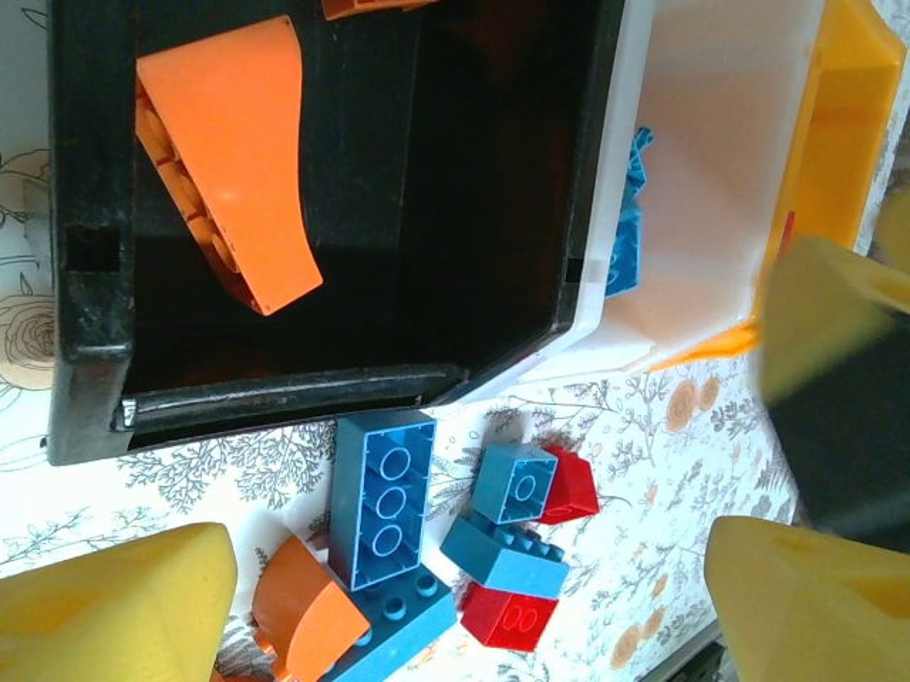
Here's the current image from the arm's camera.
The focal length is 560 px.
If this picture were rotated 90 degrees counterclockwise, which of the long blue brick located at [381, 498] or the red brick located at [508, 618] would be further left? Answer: The long blue brick.
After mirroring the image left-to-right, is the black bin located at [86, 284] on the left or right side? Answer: Right.
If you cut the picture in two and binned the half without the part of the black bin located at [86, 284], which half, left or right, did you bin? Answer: Right.
